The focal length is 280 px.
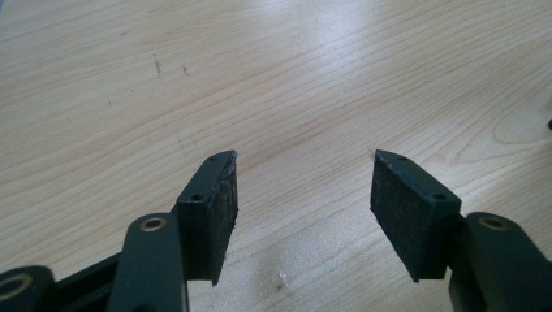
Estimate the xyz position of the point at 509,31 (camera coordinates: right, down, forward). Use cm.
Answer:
(17.5, -9.3, 21.0)

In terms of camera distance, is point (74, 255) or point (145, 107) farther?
point (145, 107)

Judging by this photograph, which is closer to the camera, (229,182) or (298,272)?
(229,182)

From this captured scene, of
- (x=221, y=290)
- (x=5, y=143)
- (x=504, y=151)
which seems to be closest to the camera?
(x=221, y=290)

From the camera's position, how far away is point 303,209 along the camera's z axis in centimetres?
15.1

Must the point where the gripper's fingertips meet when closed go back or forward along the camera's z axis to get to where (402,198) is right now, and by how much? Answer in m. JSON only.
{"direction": "back", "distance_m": 0.031}

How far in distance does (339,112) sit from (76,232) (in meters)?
0.17

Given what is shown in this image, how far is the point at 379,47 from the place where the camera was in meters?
0.22

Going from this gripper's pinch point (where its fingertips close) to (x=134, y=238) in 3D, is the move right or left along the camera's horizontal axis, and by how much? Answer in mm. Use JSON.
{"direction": "left", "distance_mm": 42}

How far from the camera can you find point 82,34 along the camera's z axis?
0.29m

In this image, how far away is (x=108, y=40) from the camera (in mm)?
273

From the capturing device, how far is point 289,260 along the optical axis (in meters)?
0.14

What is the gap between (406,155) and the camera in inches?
6.37

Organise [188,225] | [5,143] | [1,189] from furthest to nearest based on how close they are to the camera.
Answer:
1. [5,143]
2. [1,189]
3. [188,225]

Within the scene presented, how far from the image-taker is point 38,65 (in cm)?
26.3

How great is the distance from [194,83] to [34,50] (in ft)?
0.63

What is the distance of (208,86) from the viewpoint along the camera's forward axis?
0.22 m

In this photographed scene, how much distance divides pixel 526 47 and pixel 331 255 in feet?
0.68

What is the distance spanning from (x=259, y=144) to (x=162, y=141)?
6.8 cm

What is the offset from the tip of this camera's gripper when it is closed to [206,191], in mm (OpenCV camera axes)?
(-29, 2, -37)

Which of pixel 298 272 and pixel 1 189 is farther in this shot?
pixel 1 189

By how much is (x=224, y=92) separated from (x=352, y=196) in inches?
4.73

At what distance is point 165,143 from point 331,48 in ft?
0.47

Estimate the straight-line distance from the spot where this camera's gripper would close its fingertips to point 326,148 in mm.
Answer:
63

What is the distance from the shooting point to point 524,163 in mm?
150

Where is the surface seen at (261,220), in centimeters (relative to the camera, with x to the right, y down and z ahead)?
(-0.8, 3.4, 15.1)

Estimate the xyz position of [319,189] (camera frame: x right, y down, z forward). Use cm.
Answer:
(2.4, 1.8, 15.7)
